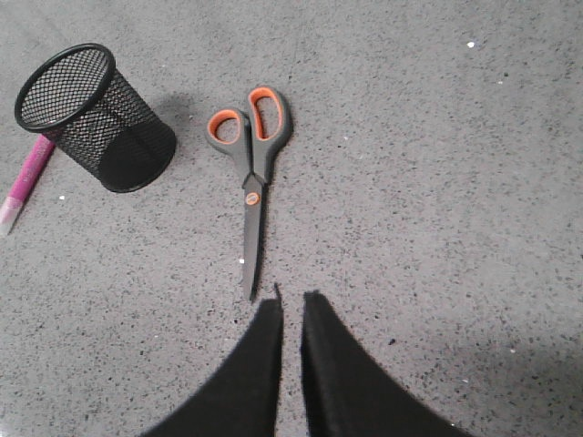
In the left-right direction, the pen is displaced from the claw by 10.2 inches left.
The approach-axis offset between the TCP and the pen is 14.0 inches.
